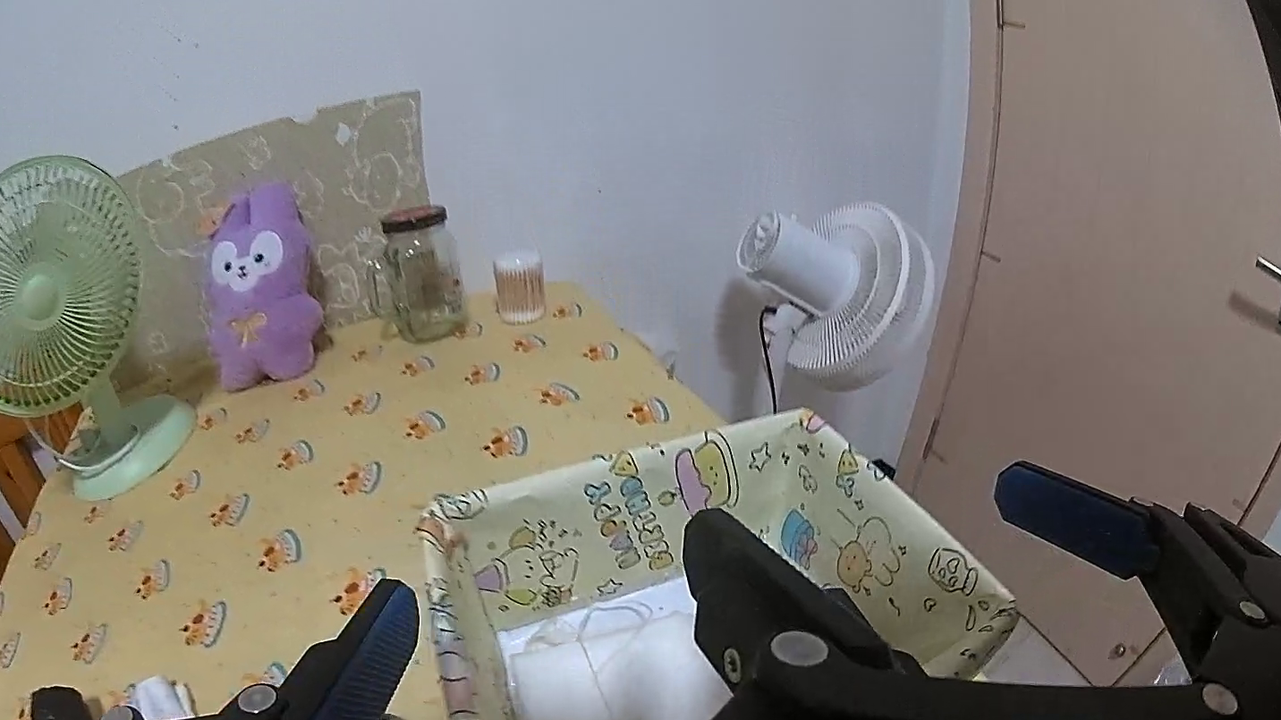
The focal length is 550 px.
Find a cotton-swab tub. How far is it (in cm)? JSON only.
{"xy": [521, 285], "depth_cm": 59.7}
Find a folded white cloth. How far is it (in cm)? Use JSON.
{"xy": [610, 697], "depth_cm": 21.9}
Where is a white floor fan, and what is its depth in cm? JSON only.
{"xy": [852, 295], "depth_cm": 69.4}
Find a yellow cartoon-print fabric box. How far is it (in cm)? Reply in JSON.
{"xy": [780, 518], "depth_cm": 29.5}
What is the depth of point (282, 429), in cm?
45.6
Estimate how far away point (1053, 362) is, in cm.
83.1
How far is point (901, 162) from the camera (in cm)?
88.1
